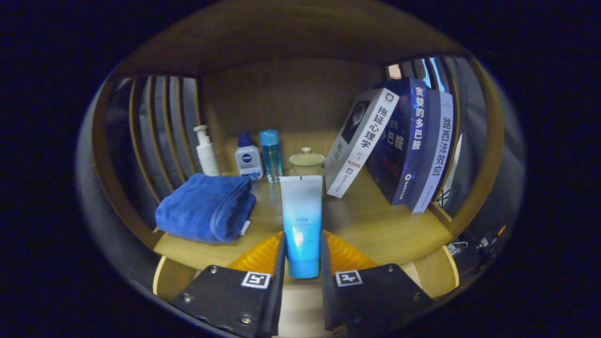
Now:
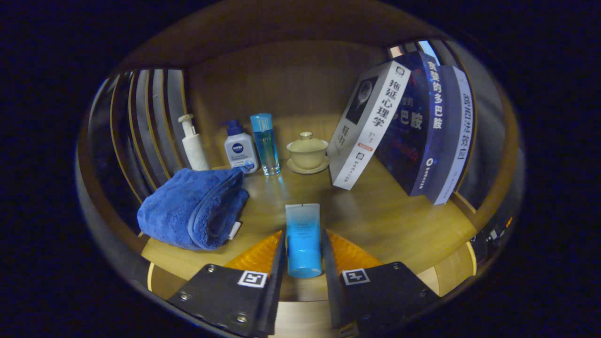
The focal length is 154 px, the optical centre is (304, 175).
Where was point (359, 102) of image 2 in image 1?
[353, 123]
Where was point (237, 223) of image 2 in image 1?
[248, 222]
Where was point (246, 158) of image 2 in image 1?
[253, 167]
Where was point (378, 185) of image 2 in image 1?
[365, 195]
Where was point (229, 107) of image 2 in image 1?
[239, 119]
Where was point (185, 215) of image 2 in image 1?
[207, 214]
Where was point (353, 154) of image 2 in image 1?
[344, 169]
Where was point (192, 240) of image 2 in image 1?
[213, 234]
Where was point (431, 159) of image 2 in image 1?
[409, 175]
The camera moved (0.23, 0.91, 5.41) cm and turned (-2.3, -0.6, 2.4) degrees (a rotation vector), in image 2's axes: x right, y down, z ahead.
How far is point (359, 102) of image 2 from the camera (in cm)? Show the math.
In image 1: (353, 123)
Lens distortion: too large to triangulate
Depth by eye ≈ 23.5 cm
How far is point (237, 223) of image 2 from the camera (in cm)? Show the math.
In image 1: (248, 222)
Lens distortion: too large to triangulate
Depth by eye ≈ 18.7 cm
